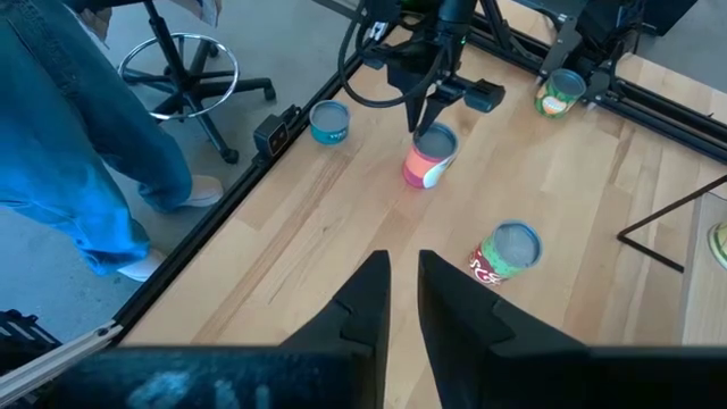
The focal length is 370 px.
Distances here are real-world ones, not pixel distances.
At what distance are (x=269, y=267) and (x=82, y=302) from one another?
1125mm

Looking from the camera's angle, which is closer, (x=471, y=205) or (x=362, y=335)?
(x=362, y=335)

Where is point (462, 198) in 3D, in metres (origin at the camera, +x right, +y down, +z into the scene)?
(0.159, -0.007, 0.574)

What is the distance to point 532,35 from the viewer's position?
2.504 ft

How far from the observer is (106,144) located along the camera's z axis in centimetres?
95.8

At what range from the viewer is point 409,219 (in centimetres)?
54.9

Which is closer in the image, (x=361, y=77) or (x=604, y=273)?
(x=604, y=273)

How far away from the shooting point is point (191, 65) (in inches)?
61.93

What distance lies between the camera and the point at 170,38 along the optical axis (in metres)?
1.319

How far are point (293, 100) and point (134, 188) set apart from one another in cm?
74.6

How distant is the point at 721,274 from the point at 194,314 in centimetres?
60.4

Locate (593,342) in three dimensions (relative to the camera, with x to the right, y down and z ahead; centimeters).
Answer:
(31.3, 18.9, 48.9)

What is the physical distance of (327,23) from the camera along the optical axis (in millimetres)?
1926

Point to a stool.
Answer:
(186, 68)

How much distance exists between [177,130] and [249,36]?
62.9cm

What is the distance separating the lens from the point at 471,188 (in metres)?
0.585

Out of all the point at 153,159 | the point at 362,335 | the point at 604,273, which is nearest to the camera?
the point at 362,335

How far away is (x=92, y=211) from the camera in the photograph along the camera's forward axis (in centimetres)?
88.6
